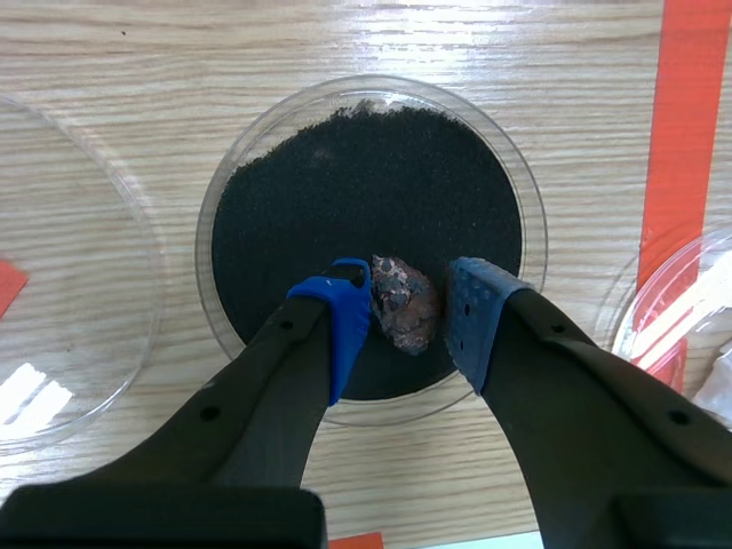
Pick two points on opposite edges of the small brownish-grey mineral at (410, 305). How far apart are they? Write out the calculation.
True size ≈ 2.1 cm
Opposite edges: (372, 305), (439, 305)
Size in pixels = 439 − 372 = 67 px
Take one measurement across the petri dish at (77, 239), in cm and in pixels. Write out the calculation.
True size ≈ 8.0 cm
Opposite edges: (80, 138), (80, 429)
Size in pixels = 429 − 138 = 291 px
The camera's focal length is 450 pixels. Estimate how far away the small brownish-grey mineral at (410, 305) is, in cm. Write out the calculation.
Depth = focal length × true size ÷ size in pixels = 450 × 2.1 ÷ 67 = 14.1 cm
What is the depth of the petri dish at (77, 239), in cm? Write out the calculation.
Depth = focal length × true size ÷ size in pixels = 450 × 8.0 ÷ 291 = 12.4 cm
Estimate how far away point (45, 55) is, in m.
0.106
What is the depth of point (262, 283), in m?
0.122
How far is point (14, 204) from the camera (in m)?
0.112
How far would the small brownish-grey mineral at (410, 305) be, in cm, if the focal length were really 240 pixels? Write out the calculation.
Depth = focal length × true size ÷ size in pixels = 240 × 2.1 ÷ 67 = 7.5 cm
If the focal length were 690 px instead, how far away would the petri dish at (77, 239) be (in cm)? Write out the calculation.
Depth = focal length × true size ÷ size in pixels = 690 × 8.0 ÷ 291 = 19.0 cm
